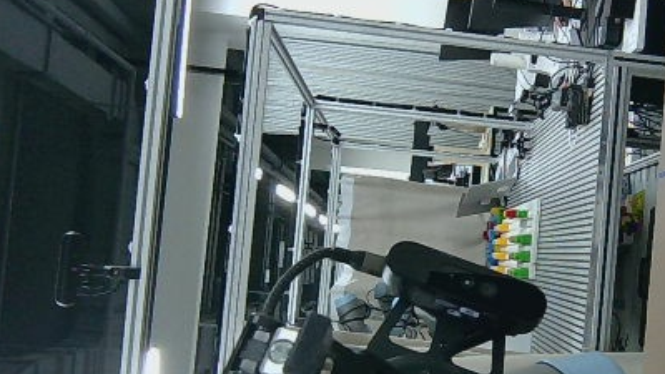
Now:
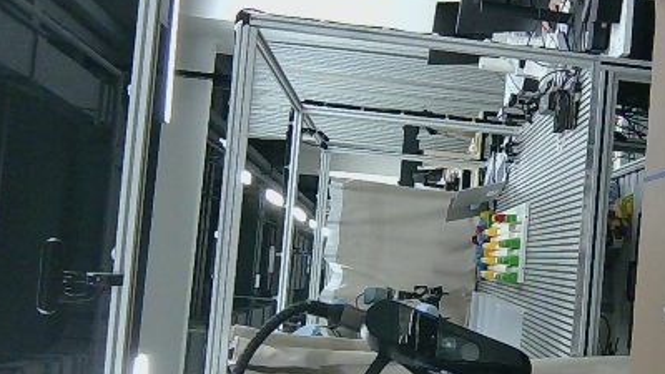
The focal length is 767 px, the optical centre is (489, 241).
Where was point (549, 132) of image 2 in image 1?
[561, 127]
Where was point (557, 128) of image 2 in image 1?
[570, 124]
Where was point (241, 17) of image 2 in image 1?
[256, 12]
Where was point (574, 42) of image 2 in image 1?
[587, 37]
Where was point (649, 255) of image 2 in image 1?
[663, 250]
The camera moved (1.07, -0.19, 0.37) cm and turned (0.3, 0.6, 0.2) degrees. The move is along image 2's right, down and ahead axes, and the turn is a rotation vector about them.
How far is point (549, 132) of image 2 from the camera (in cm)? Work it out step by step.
Match in image 1: (561, 127)
Lens distortion: small
Without the rotation = (561, 127) rotated by (-0.3, -0.6, -0.2) degrees = (552, 131)
Shift in x = 552 − 549 = 3 px, too small to triangulate
Estimated depth ≈ 253.8 cm
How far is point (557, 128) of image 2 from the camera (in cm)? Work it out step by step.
Match in image 1: (570, 124)
Lens distortion: small
Without the rotation = (570, 124) rotated by (-0.3, -0.6, -0.2) degrees = (561, 128)
Shift in x = 561 − 557 = 4 px, too small to triangulate
Estimated depth ≈ 230.3 cm
